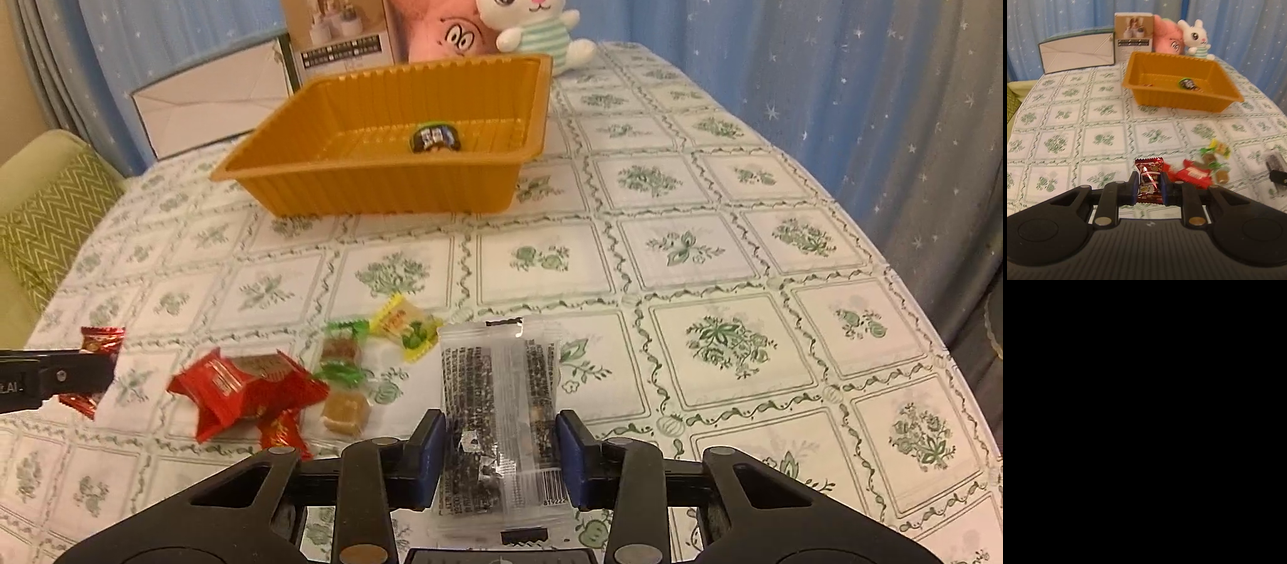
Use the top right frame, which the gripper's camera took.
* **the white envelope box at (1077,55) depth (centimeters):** 45.0
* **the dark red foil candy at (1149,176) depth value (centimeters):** 14.5
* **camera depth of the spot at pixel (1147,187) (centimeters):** 13.8
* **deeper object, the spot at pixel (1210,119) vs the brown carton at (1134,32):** brown carton at (1134,32)
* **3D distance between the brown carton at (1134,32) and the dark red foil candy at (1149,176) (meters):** 0.498
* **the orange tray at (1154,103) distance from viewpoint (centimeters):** 35.0
